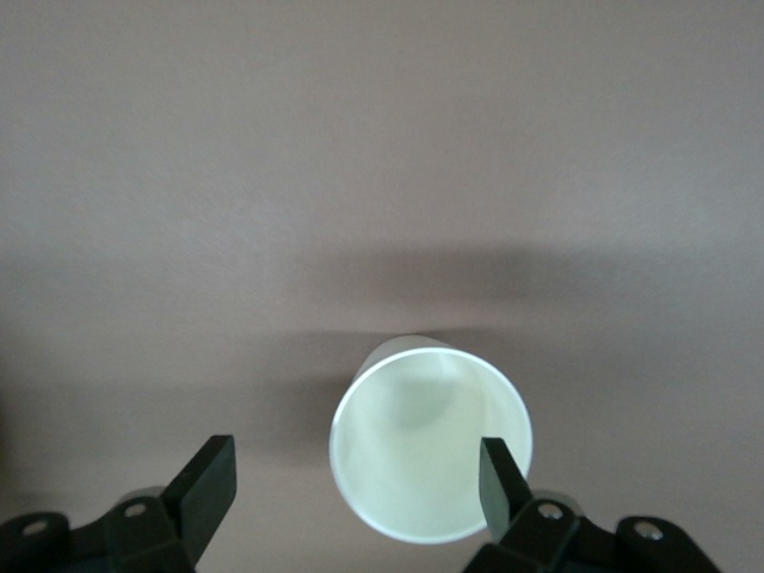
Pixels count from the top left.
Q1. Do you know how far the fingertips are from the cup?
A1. Around 9.6 cm

